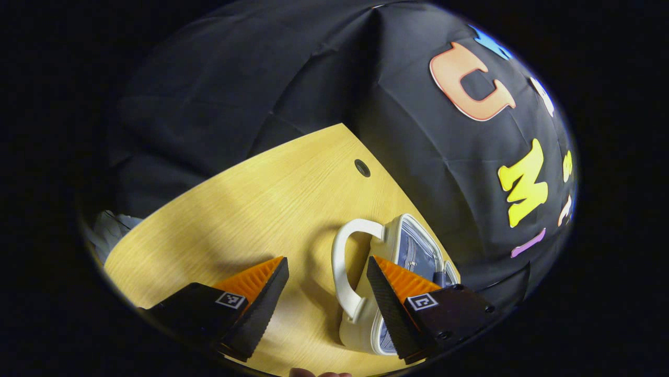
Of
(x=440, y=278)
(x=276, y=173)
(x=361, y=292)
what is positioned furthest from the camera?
(x=440, y=278)

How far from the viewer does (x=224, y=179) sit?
0.131 meters

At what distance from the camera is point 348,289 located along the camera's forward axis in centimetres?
12.0

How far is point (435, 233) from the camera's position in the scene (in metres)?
0.557

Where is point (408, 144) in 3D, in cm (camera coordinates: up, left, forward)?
(14.5, -21.0, 41.7)

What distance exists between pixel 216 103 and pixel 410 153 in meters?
0.534

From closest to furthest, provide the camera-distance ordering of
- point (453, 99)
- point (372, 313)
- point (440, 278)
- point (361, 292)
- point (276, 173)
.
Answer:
1. point (372, 313)
2. point (361, 292)
3. point (276, 173)
4. point (440, 278)
5. point (453, 99)

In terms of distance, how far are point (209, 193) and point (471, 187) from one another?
62.6cm

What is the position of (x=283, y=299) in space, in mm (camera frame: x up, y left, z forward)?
(-108, 44, 110)

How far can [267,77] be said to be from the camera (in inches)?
10.91

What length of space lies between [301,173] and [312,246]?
10.4cm

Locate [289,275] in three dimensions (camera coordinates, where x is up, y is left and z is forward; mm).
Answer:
(-88, 40, 129)

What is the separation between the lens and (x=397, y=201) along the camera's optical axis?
41.0 cm

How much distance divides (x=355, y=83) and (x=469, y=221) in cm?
65.5

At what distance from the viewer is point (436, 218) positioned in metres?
0.515

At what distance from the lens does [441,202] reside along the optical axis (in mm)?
474

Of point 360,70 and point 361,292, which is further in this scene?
point 360,70

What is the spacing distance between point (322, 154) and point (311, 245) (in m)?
0.171

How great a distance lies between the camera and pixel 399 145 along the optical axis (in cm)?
42.8

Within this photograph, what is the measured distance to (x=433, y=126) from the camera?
360 mm

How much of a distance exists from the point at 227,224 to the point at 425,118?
1.580ft

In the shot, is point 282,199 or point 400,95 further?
point 400,95

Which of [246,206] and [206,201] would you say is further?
[246,206]
